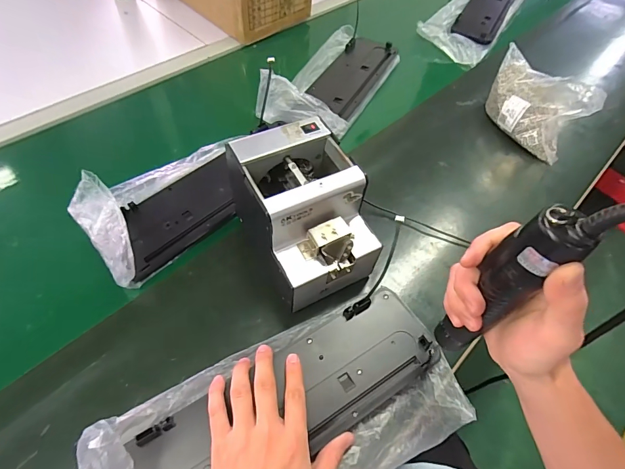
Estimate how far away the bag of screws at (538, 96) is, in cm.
68.1
